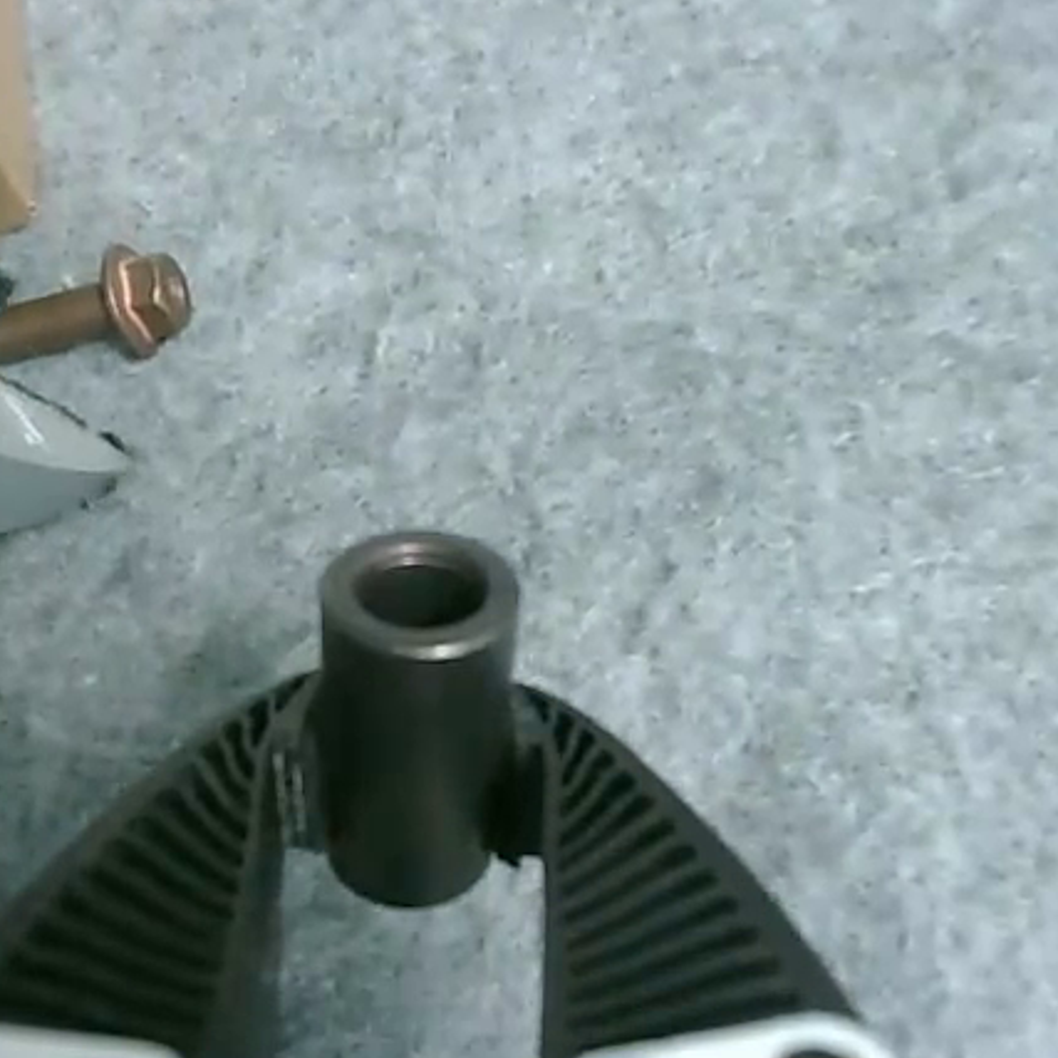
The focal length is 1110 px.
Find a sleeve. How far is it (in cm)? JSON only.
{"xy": [415, 695], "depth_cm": 10.4}
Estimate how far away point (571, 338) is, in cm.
19.7
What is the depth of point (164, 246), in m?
0.221
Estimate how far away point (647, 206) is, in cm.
20.8
